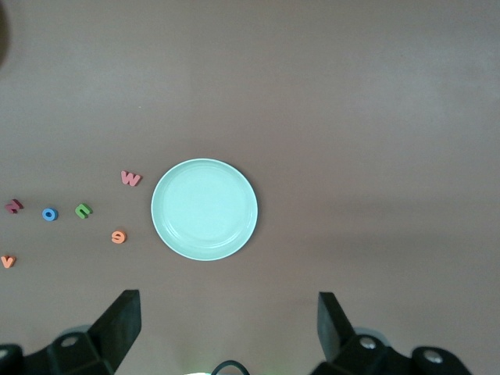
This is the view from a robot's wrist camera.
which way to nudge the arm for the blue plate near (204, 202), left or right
Left.

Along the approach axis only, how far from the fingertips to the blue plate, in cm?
42.2 centimeters.

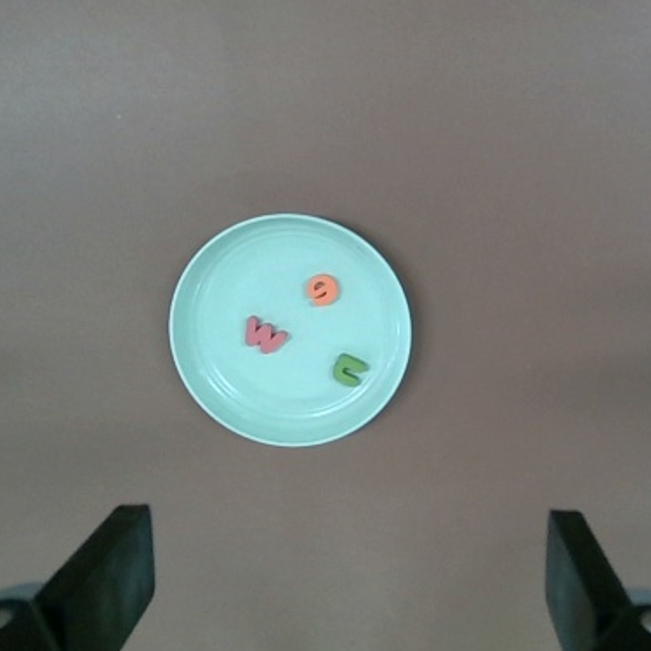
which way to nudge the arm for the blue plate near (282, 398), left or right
Left.

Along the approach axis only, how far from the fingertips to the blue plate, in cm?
41.5 centimeters.

